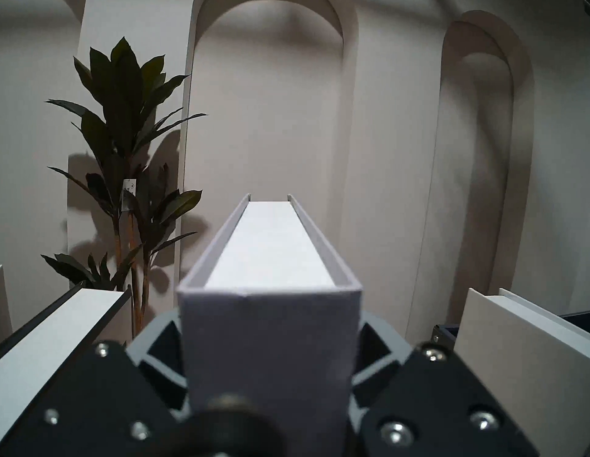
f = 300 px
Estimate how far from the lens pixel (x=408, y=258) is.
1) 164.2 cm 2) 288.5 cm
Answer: 1) 164.2 cm
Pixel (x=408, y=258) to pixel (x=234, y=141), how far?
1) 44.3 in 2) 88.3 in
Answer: 1) 44.3 in
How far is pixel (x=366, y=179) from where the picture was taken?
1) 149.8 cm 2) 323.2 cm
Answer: 1) 149.8 cm
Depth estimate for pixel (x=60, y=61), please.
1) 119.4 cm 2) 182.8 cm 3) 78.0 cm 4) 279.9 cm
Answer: 1) 119.4 cm
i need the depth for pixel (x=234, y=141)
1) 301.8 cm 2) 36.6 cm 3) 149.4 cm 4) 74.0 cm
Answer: 3) 149.4 cm
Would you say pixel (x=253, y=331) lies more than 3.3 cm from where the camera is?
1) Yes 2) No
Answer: 1) Yes
